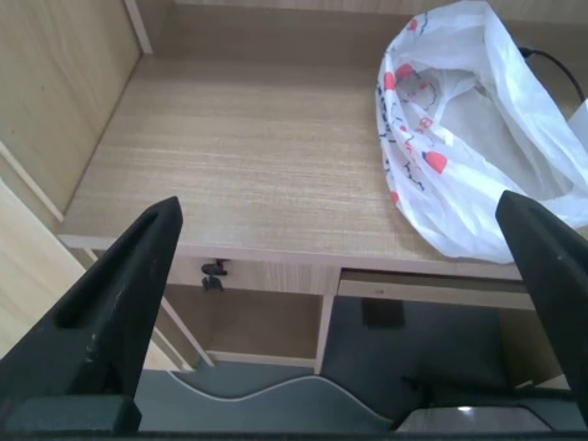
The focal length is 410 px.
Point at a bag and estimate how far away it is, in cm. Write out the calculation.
Position in the image: (477, 138)
Edge pixels: (391, 195), (545, 91)
Size in the image = √((545 − 391)² + (195 − 91)²) = 186 px
True size ≈ 21.9 cm
Distance from the camera = focal length × true size / size in the image = 410 × 21.9 / 186 = 48.3 cm
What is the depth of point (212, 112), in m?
0.54
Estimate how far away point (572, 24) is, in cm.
67.7
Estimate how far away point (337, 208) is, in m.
0.46
